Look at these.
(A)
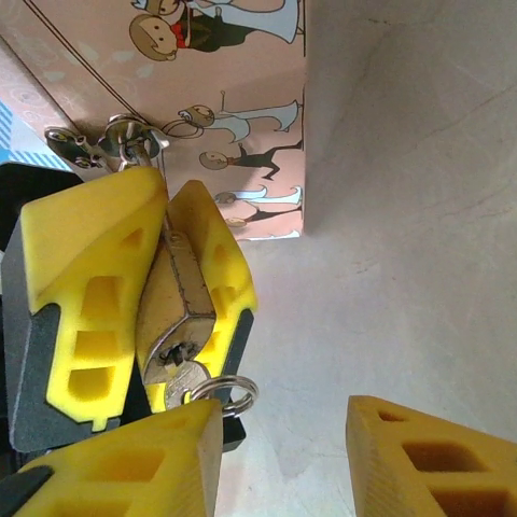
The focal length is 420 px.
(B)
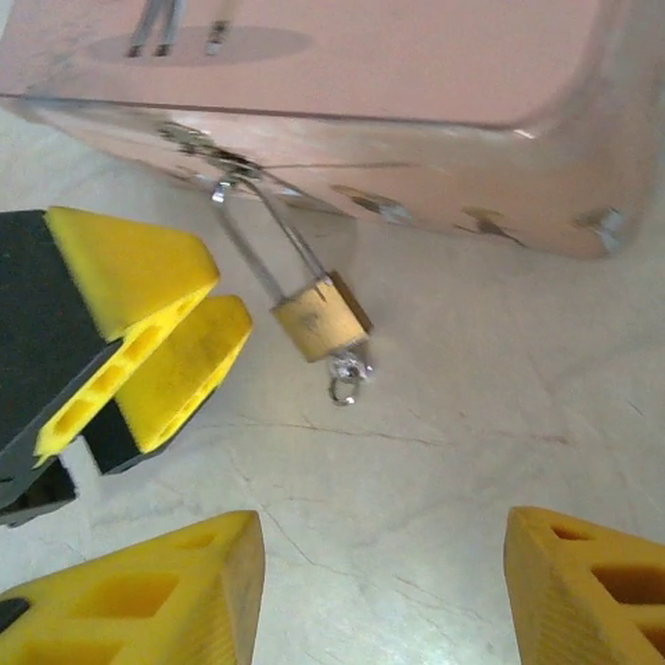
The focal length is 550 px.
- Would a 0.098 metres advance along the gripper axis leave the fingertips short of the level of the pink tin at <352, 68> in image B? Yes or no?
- No
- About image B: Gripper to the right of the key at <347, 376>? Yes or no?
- Yes
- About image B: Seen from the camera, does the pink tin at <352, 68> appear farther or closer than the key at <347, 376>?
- Closer
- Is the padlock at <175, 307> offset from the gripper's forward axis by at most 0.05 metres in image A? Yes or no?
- Yes
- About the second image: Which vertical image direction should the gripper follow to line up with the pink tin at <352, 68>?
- Up
